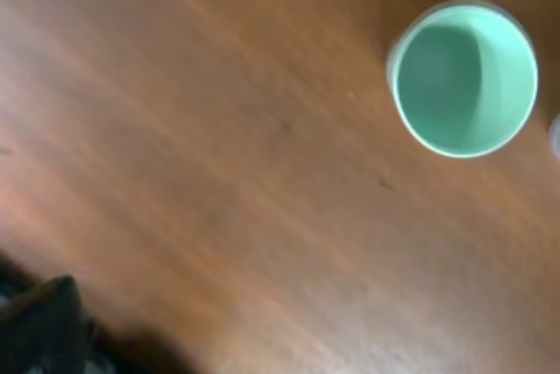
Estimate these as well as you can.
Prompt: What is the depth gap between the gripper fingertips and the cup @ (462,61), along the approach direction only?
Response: 26.6 centimetres.

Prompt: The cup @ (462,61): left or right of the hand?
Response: Right.

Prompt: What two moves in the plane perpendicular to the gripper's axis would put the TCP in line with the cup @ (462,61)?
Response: Right: 7.8 centimetres and down: 5.3 centimetres.

